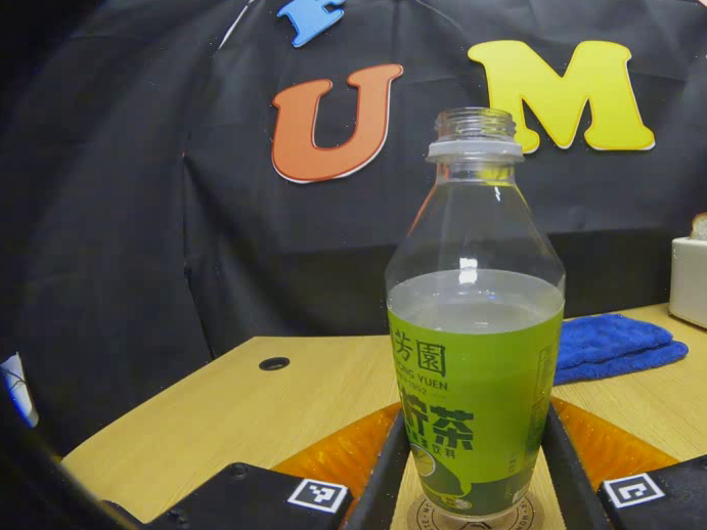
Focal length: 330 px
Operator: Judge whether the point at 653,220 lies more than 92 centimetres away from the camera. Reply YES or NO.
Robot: NO
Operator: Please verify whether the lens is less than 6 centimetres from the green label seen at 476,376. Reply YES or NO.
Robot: NO
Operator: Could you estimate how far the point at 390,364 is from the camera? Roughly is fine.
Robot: 43 centimetres
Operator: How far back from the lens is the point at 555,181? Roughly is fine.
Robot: 45 centimetres
